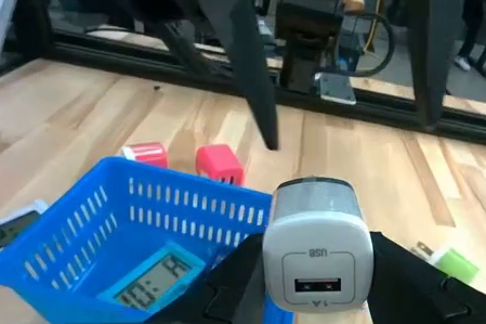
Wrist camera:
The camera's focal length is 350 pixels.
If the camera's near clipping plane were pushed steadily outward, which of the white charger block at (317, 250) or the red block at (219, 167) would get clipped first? the white charger block
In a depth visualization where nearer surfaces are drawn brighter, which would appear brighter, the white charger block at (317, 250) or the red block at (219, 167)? the white charger block
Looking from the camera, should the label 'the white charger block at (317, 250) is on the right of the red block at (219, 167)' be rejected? no
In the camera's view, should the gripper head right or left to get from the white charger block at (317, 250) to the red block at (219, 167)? left
